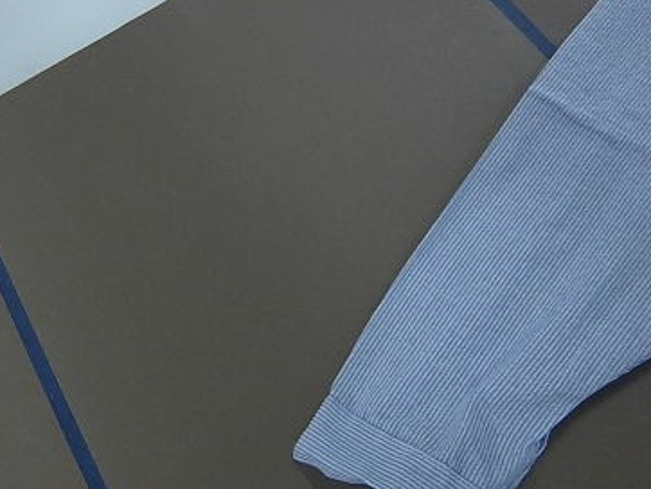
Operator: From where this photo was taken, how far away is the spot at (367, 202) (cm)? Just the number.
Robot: 55.4
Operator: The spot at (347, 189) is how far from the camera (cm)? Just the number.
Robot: 55.9
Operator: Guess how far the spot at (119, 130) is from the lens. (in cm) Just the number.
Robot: 59.3
